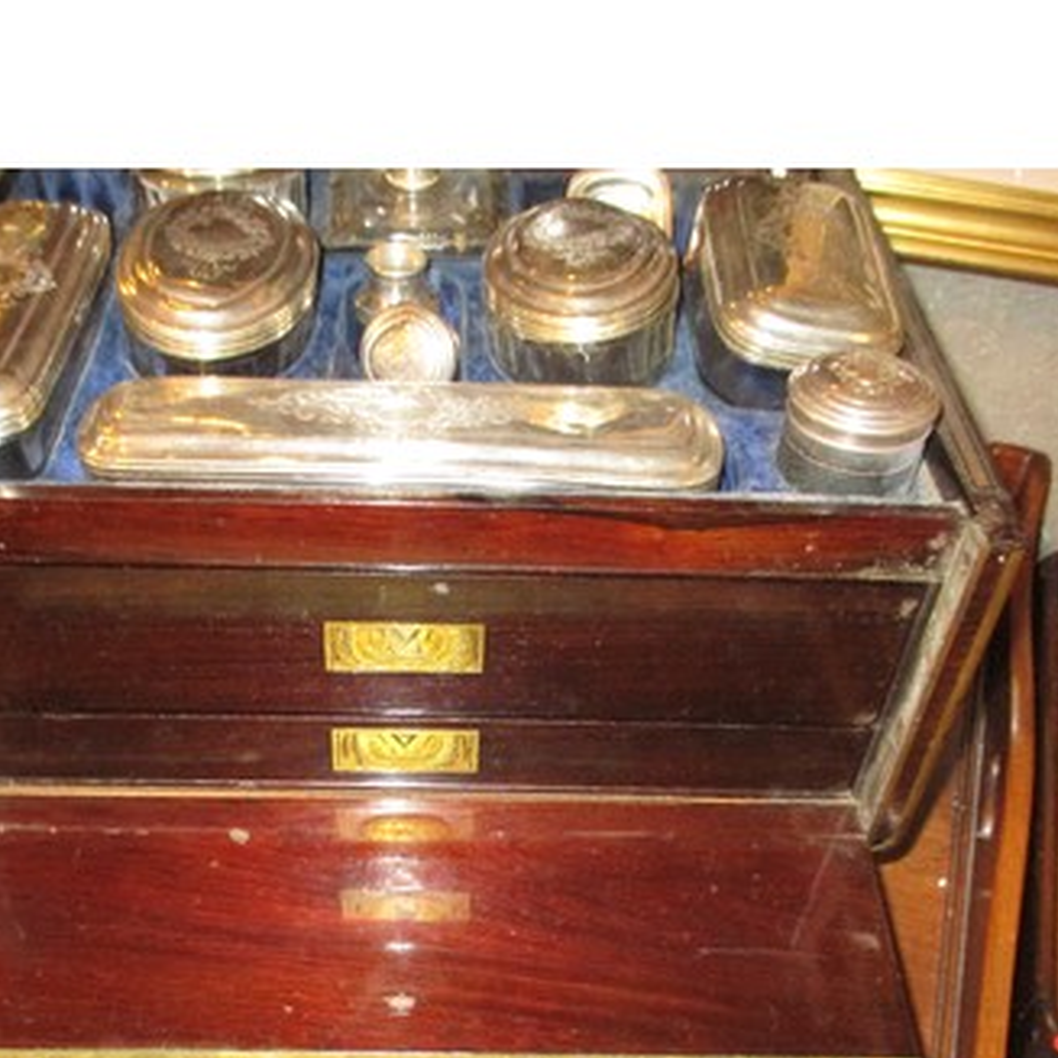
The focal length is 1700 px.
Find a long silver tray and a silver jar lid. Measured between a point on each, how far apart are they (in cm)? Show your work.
Long silver tray: at (402, 438), depth ~ 47.8 cm
Silver jar lid: at (791, 270), depth ~ 52.5 cm
Offset in the image plane ~ 13.4 cm
Depth offset = 52.5 - 47.8 = 4.7 cm
Total distance = sqrt(offset in the image plane**2 + depth offset**2) = sqrt(13.4**2 + 4.7**2) = 14.2 cm
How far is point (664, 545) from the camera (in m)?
0.482
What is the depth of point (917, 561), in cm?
48.7
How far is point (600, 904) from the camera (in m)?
0.530
